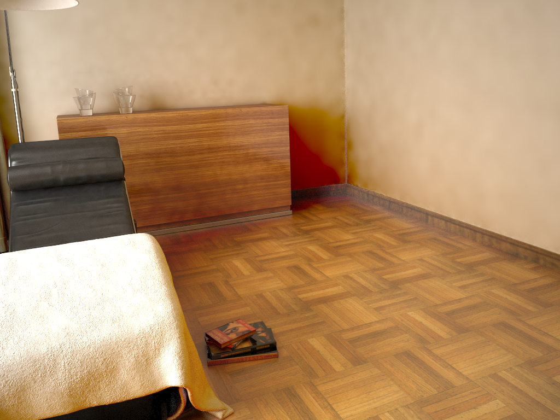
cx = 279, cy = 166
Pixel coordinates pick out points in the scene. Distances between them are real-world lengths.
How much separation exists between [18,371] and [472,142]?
9.11 feet

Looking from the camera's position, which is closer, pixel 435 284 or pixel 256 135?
pixel 435 284

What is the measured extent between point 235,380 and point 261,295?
2.35 feet

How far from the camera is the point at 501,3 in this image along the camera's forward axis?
2.83m

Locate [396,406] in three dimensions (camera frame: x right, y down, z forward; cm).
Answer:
(39, 80, 162)

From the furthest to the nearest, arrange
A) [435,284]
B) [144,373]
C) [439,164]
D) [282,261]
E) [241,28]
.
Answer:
[241,28], [439,164], [282,261], [435,284], [144,373]

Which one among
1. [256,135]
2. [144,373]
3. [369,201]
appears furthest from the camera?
[369,201]

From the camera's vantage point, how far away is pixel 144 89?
12.4 ft

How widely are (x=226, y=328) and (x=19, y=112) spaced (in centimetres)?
185

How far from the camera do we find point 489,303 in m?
2.32

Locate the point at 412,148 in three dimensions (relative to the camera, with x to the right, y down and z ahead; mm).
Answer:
(1014, -139, 3709)

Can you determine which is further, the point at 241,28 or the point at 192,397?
the point at 241,28

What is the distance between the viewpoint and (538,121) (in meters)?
2.68

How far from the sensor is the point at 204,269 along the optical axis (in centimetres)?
287

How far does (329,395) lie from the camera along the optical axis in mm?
1686

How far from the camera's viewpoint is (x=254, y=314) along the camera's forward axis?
7.53 feet

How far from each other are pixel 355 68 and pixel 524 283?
240 centimetres

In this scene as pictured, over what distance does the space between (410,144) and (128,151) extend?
82.5 inches

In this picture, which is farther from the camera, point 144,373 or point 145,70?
point 145,70

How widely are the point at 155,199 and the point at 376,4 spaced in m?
2.34

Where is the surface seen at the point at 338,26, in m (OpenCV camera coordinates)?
(0.53, -1.27, 4.38)

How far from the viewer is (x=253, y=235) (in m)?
3.48

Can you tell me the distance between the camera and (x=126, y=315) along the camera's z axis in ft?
4.93
